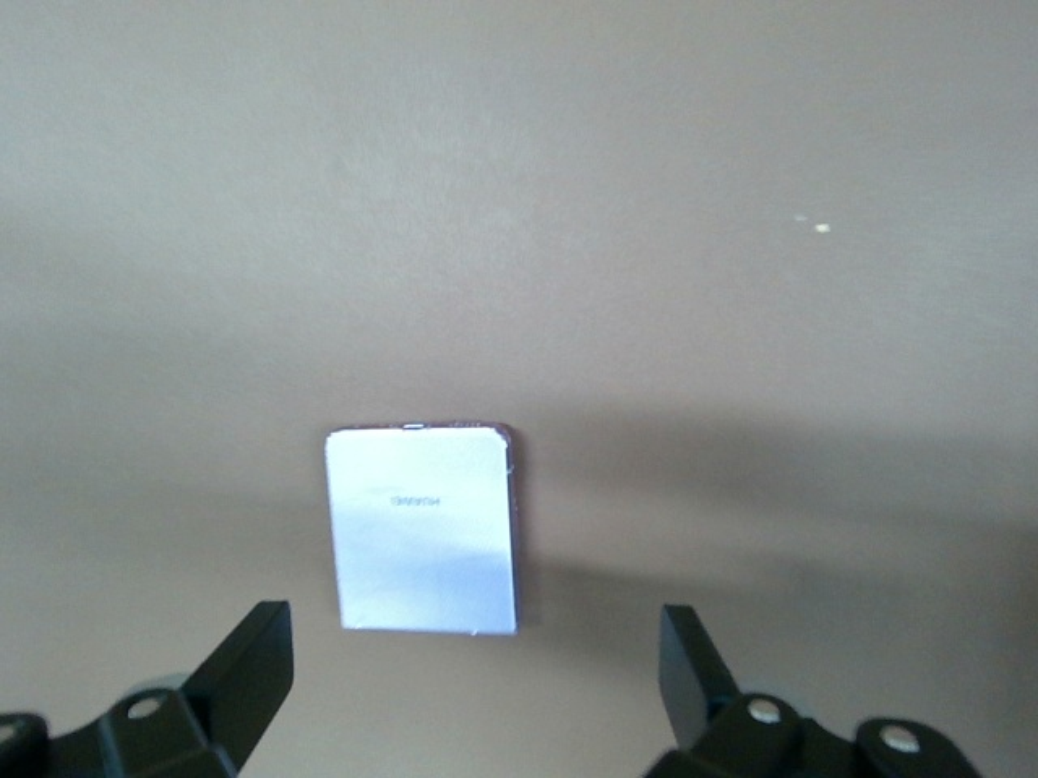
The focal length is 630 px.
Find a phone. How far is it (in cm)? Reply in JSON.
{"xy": [419, 493], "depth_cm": 25.2}
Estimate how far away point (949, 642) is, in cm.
24.7
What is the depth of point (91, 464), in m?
0.282
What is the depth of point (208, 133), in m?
0.258
